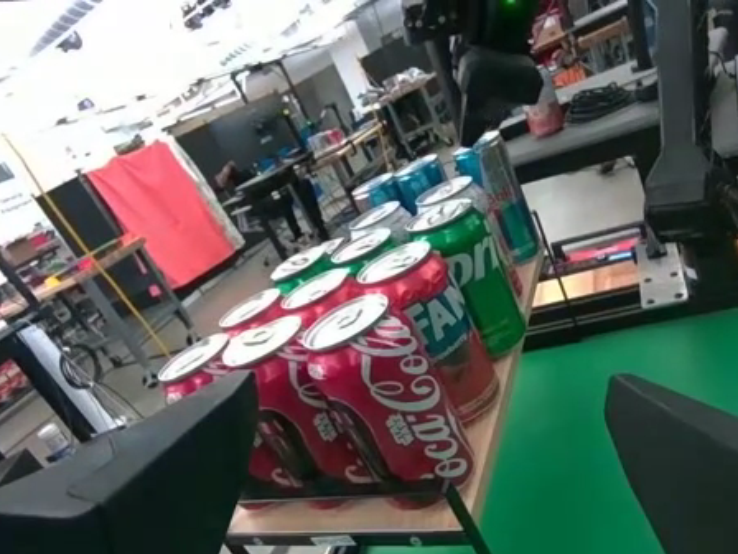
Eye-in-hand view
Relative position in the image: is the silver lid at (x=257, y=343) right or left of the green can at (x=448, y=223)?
Left
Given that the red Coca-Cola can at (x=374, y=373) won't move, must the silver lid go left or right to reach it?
Right
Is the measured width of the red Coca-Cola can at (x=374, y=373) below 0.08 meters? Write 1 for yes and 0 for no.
1
